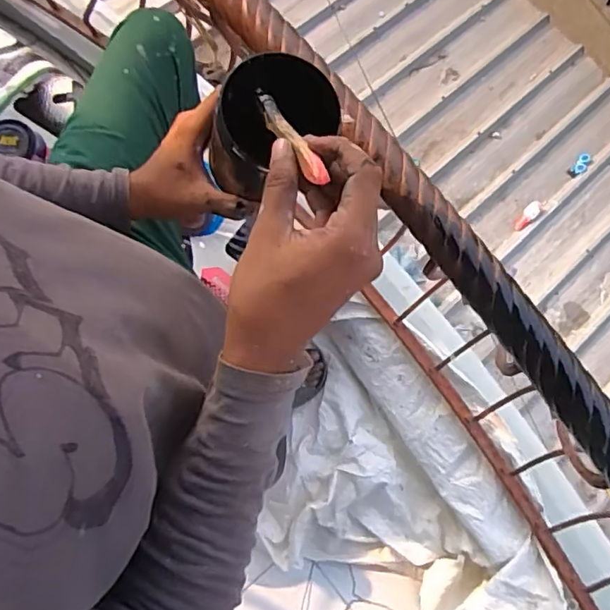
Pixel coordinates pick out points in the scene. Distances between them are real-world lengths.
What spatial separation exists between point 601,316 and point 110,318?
8.114 feet

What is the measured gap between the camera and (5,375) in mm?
248

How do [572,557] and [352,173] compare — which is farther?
[572,557]

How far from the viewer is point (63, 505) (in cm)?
23.8

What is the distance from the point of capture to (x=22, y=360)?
259 mm

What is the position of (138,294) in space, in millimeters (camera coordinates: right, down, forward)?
(-108, -8, 384)

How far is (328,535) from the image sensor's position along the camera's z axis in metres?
1.324

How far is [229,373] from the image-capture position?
0.328 m

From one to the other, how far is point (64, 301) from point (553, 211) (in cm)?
255.7

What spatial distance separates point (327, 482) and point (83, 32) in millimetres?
1249

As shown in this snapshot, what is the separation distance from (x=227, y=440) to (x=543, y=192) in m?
2.558

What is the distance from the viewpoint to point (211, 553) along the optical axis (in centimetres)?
34.6

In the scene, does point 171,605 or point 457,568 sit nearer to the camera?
point 171,605

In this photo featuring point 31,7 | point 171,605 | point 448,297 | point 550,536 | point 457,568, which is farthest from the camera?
point 448,297

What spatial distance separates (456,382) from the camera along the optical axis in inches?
49.45

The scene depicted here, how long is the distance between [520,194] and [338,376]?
1.611m

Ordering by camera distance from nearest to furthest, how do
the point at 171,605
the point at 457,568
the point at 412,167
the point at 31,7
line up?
the point at 171,605 < the point at 412,167 < the point at 457,568 < the point at 31,7

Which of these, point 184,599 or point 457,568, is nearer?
point 184,599

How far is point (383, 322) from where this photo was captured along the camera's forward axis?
1.288 metres

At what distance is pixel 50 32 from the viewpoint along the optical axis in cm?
151.5

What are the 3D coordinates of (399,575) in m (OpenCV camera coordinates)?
(0.228, 0.624, 1.326)

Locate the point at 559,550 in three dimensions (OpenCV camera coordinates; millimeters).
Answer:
(526, 499, 1135)

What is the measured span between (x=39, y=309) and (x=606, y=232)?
8.777 ft
